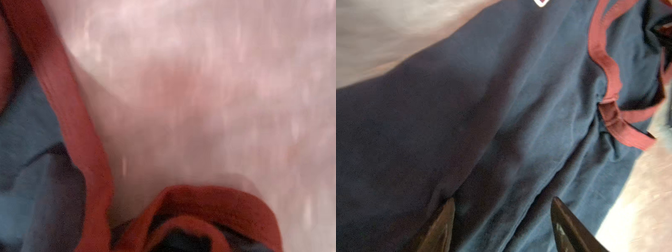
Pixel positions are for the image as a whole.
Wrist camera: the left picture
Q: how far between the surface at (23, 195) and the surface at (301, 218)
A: 13.5 centimeters
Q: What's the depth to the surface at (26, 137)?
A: 9.3 centimeters
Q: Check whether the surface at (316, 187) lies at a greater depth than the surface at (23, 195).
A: yes
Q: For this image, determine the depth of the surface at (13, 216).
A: 8.8 centimeters
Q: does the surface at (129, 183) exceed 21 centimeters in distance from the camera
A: no
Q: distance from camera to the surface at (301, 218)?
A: 10.7 centimeters
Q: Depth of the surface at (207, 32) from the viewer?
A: 11.3 centimeters
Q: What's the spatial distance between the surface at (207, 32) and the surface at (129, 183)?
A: 8.3 centimeters
